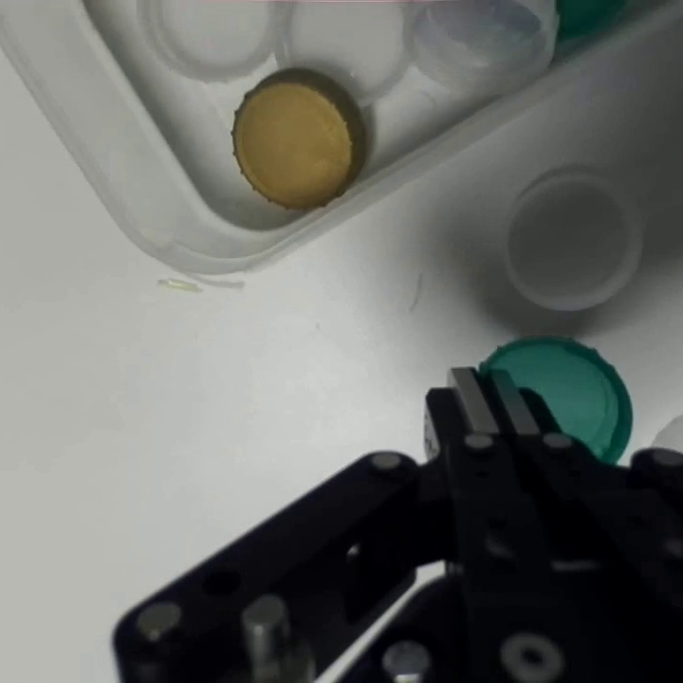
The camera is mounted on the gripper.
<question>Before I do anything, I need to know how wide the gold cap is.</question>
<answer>3.9 centimetres</answer>
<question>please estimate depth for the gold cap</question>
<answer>18.6 centimetres</answer>
